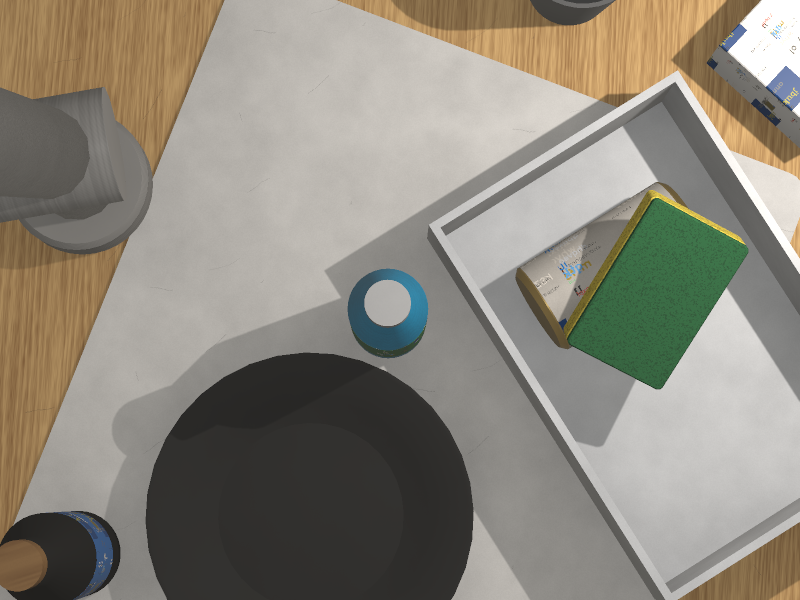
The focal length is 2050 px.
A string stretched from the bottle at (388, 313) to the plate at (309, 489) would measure 18 cm.
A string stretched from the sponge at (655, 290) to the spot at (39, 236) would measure 43 cm.
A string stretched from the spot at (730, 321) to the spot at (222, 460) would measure 37 cm.
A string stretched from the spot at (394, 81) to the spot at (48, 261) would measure 28 cm.
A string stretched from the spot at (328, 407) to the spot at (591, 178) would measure 25 cm.
